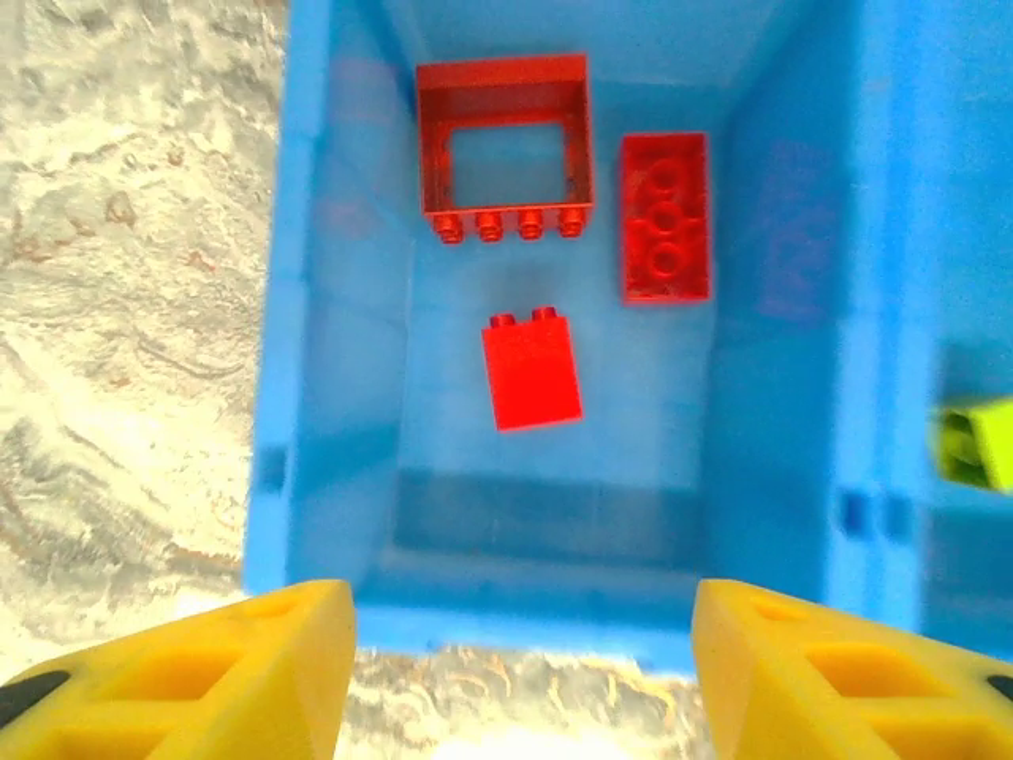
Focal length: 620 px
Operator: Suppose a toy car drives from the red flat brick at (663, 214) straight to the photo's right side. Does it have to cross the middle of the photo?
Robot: no
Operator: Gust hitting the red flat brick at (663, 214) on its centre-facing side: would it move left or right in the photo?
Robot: right
